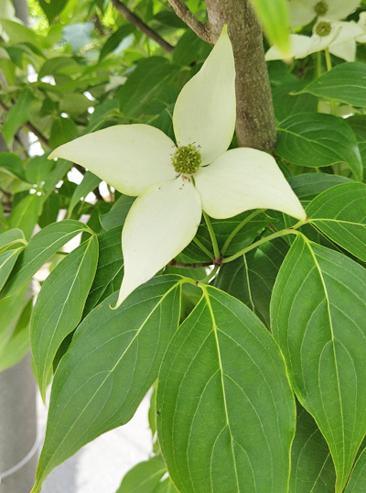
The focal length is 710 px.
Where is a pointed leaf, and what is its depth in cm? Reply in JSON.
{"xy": [61, 306], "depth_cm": 26.5}
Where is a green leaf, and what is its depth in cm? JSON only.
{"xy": [109, 369], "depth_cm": 24.2}
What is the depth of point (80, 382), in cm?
24.1
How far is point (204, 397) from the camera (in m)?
0.231
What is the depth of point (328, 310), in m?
0.237
